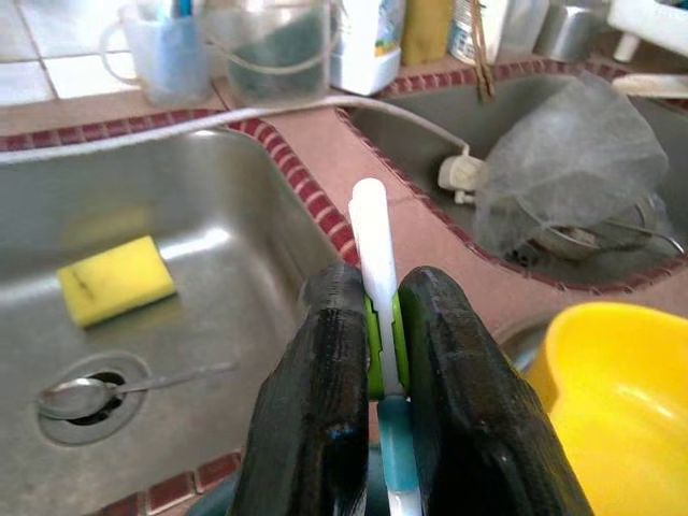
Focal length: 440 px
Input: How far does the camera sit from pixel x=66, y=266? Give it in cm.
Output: 43.4cm.
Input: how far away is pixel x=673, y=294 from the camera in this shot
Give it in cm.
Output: 27.4cm.
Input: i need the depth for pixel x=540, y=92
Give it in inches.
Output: 23.5in.
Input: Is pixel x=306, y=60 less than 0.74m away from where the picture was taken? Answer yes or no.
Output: Yes.
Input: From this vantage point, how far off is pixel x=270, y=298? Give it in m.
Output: 0.445m.
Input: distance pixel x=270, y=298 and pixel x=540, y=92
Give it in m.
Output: 0.467m.
